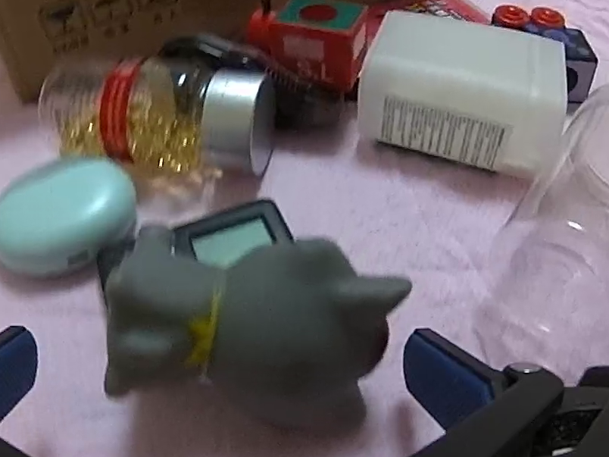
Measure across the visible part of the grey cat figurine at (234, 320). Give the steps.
True size ≈ 7.0 cm
Edge pixels: (105, 298), (385, 347)
Size in pixels = √((385 - 105)² + (347 - 298)²) = 284 px
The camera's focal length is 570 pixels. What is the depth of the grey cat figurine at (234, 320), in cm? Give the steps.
Distance = focal length × true size / size in pixels = 570 × 7.0 / 284 = 14.0 cm
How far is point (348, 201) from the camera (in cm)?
21.5
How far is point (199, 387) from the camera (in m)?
0.170
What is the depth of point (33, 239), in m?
0.197
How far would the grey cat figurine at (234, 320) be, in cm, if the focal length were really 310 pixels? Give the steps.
Distance = focal length × true size / size in pixels = 310 × 7.0 / 284 = 7.6 cm
